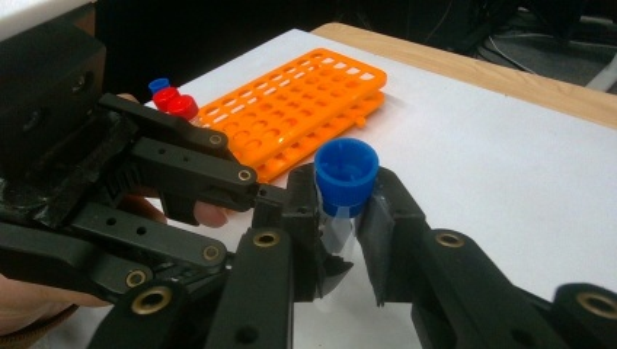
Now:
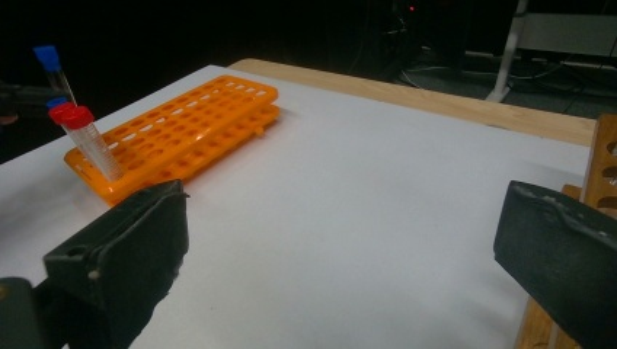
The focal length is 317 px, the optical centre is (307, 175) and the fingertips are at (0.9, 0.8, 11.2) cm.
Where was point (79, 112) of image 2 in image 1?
[185, 103]
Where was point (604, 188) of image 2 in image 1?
out of view
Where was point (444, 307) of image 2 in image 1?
out of view
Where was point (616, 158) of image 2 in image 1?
out of view
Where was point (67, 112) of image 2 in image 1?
[172, 102]
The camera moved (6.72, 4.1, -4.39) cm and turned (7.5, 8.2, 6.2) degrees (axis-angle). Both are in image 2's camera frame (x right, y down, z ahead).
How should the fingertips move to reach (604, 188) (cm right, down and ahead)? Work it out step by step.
Match in image 1: out of view, so can't triangulate
Depth ≈ 17.5 cm
Right of the camera ≈ 16.6 cm
Down from the camera ≈ 0.7 cm
From the fingertips = (right, down, depth) − fingertips = (16.6, 0.7, 17.5) − (0.9, 0.8, 11.2) = (15.7, -0.1, 6.3) cm
Between the fingers? no
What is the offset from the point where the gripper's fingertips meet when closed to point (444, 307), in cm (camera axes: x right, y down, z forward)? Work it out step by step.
Match in image 1: out of view, so can't triangulate
Depth ≈ 22.2 cm
Right of the camera ≈ 9.7 cm
Down from the camera ≈ 9.4 cm
From the fingertips = (right, down, depth) − fingertips = (9.7, 9.4, 22.2) − (0.9, 0.8, 11.2) = (8.8, 8.6, 11.0) cm
Between the fingers? no
